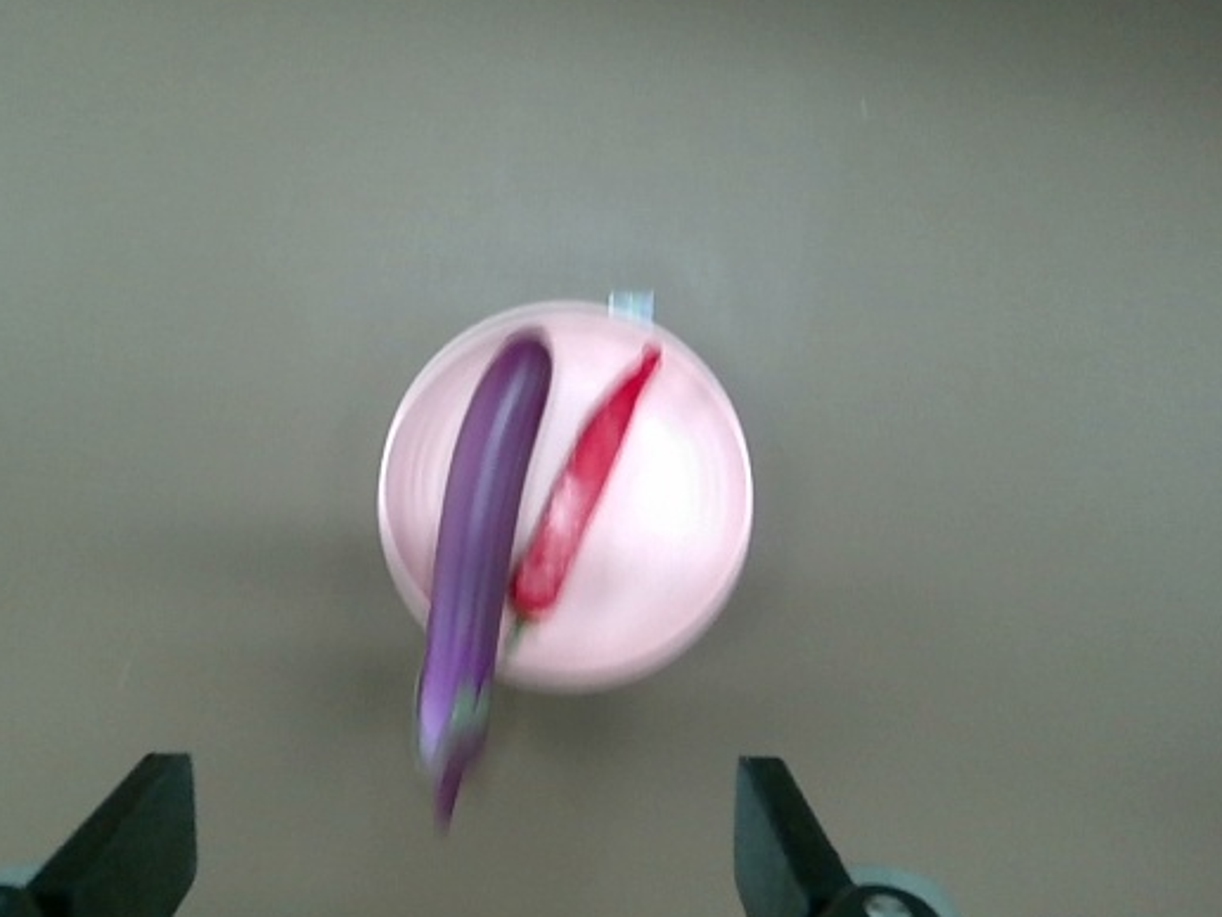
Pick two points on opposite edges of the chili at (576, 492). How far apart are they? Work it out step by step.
Actual size: about 14.6 cm
Edge pixels: (522, 619), (632, 365)
Size in the image = sqrt((632 - 522)^2 + (619 - 365)^2) = 277 px
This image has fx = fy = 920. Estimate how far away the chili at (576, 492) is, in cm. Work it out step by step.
Distance = focal length * actual size / size in the image = 920 * 14.6 / 277 = 48.5 cm
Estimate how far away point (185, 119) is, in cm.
50.7
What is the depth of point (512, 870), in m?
0.519
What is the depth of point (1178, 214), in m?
0.492
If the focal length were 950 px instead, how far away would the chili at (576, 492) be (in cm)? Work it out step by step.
Distance = focal length * actual size / size in the image = 950 * 14.6 / 277 = 50.1 cm
